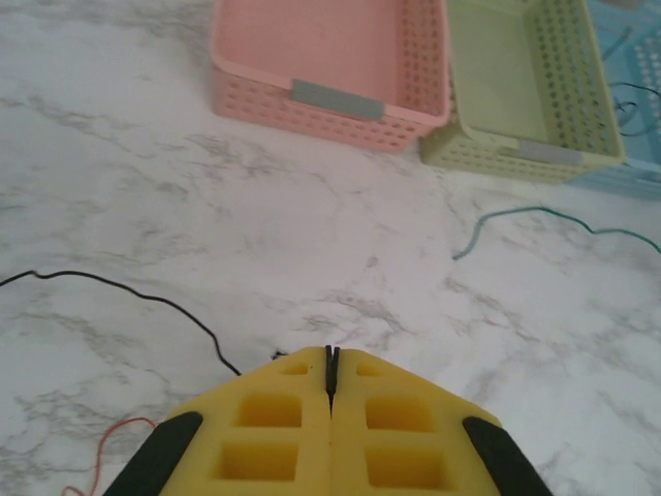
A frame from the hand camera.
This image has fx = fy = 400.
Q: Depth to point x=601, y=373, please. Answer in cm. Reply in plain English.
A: The z-distance from the camera to point x=601, y=373 is 44.0cm.
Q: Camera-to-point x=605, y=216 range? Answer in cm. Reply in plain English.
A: Looking through the camera, point x=605, y=216 is about 51.7cm away.
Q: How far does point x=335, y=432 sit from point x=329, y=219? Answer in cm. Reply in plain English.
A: The estimated distance from point x=335, y=432 to point x=329, y=219 is 32.5cm.
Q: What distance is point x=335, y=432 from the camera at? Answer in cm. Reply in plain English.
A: The scene depth at point x=335, y=432 is 6.2cm.
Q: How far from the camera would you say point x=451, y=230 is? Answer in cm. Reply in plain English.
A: The z-distance from the camera to point x=451, y=230 is 42.7cm.
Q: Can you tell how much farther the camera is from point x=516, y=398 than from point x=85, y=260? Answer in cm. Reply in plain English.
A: Point x=516, y=398 is more remote from the camera than point x=85, y=260 by 9.2cm.
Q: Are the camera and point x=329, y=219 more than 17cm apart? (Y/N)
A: Y
